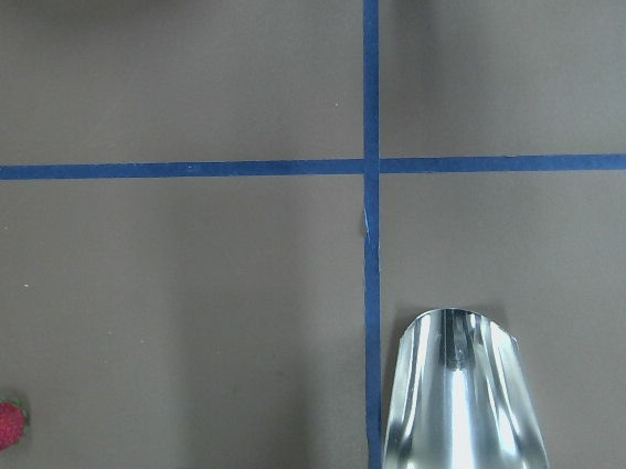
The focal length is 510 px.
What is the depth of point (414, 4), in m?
0.331
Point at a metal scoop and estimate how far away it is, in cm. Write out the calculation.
Position in the image: (462, 413)
Endpoints: (393, 388), (527, 388)
Apparent size = 527 - 393 = 134 px
Real size ≈ 8.1 cm
Distance = focal length × real size / apparent size = 510 × 8.1 / 134 = 30.8 cm
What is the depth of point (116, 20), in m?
0.348
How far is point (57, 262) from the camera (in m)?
0.353
